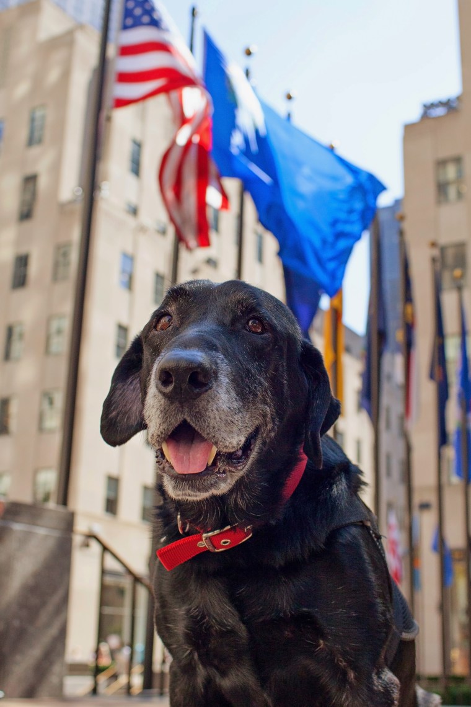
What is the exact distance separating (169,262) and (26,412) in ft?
30.6

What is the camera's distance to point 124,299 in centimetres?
3678

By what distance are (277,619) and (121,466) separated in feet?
106

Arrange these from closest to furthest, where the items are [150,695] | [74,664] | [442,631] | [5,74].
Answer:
[150,695] < [442,631] < [74,664] < [5,74]

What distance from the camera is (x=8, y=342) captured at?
37.3m

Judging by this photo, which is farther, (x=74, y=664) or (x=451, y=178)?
(x=451, y=178)

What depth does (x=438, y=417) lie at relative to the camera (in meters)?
18.4

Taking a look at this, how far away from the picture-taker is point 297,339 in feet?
10.4

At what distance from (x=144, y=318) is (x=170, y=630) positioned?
115 ft

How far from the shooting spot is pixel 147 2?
9.66m

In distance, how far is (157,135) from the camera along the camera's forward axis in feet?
137

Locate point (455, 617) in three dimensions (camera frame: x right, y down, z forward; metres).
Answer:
(7.93, 9.51, 31.44)

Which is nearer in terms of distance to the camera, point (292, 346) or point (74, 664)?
point (292, 346)

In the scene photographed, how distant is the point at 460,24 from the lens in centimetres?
3444

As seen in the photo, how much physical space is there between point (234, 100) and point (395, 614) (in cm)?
774

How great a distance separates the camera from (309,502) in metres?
2.96

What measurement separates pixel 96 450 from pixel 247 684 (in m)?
31.6

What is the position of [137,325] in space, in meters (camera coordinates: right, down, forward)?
(-4.15, -1.20, 37.06)

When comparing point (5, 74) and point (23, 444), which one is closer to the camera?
point (23, 444)

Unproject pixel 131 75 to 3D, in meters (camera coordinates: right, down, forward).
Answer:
(-1.13, -2.99, 9.39)

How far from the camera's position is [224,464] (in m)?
2.78

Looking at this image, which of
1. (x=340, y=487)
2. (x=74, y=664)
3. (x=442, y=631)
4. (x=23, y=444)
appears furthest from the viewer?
(x=23, y=444)

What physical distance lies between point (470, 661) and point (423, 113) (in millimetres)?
24164
